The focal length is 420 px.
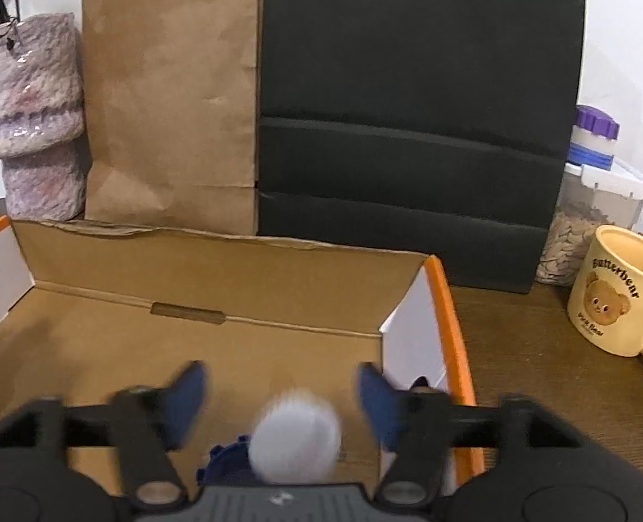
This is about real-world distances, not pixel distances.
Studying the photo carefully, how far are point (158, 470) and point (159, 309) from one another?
251 millimetres

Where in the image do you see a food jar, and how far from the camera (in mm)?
(591, 214), 321 mm

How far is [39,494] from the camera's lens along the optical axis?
0.044 meters

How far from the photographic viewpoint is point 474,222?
0.330m

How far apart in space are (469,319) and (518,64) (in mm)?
201

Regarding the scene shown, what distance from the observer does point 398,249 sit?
1.151ft

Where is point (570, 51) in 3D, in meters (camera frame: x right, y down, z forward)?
(0.194, -0.159, 0.249)

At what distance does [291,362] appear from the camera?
263 millimetres

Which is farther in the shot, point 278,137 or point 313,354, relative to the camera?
point 278,137

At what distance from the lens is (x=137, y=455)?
0.062 meters

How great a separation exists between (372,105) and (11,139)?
0.352 metres

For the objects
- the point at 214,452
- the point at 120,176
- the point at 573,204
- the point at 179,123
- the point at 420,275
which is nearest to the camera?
the point at 214,452

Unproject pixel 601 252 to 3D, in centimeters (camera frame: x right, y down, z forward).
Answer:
(22.7, -0.8, 28.2)

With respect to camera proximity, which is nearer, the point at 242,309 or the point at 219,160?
the point at 242,309

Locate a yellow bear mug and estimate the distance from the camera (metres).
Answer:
(630, 298), 0.259 metres

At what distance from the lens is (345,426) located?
0.731 ft

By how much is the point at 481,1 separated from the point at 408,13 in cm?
5.8

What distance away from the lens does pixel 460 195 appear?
321mm

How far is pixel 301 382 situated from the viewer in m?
0.249

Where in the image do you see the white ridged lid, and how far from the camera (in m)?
[294,438], 0.118 m
